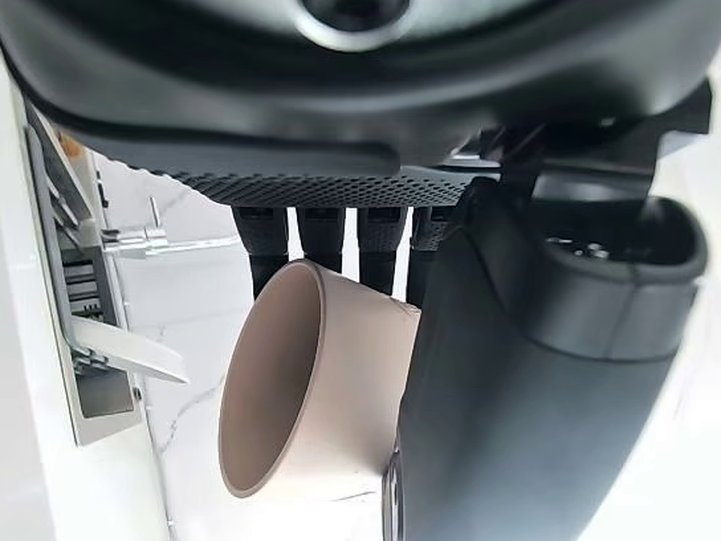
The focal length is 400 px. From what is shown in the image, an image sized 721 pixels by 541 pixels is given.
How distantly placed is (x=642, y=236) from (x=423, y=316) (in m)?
0.04

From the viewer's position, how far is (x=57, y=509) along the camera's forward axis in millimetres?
241

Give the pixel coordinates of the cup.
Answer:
[312,391]

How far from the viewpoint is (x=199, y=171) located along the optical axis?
6.8 cm

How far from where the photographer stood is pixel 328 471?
0.10 meters

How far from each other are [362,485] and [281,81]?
10.0cm

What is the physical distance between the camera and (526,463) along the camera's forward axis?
0.208ft

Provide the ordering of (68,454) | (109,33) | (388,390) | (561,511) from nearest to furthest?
(109,33)
(561,511)
(388,390)
(68,454)

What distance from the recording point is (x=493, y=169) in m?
0.09

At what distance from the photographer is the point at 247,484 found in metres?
0.12

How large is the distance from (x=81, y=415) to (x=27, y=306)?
0.371 feet

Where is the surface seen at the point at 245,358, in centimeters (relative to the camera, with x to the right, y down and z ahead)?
(-4.3, 3.3, 14.7)

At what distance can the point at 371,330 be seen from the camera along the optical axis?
0.384 ft

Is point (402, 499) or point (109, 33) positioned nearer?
point (109, 33)

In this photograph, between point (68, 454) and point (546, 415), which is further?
point (68, 454)

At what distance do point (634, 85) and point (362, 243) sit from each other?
0.365ft

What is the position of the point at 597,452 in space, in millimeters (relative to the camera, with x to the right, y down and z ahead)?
(37, 28, 61)

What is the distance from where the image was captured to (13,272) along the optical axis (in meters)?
0.26
